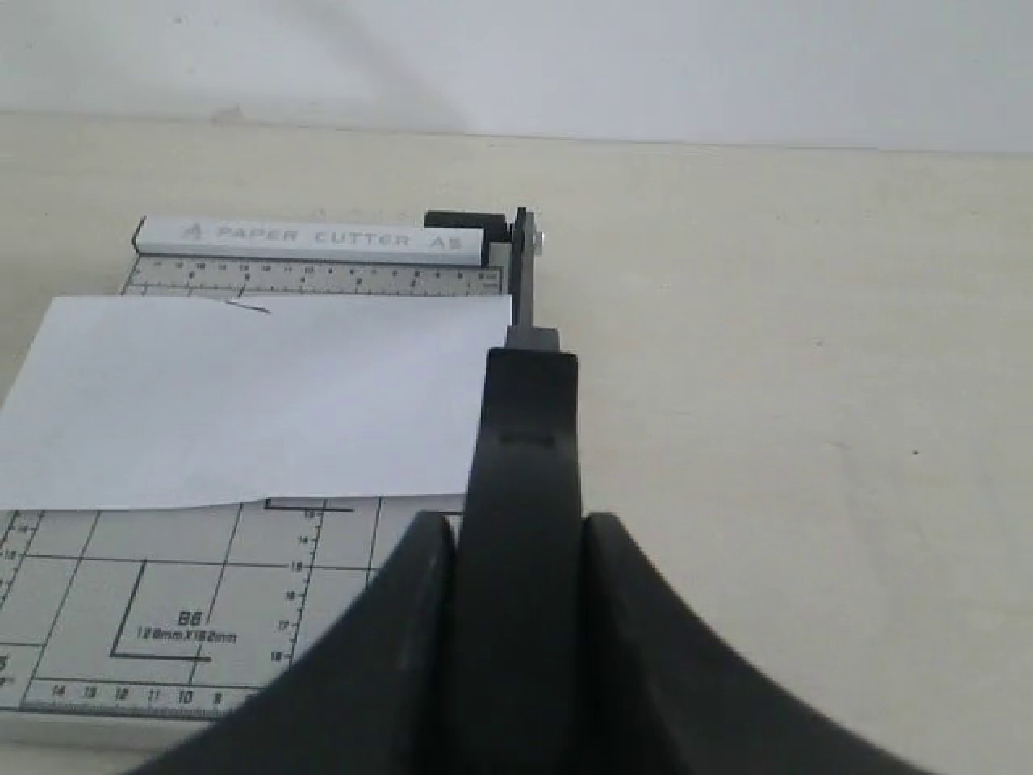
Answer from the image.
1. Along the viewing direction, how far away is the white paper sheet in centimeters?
31.9 centimetres
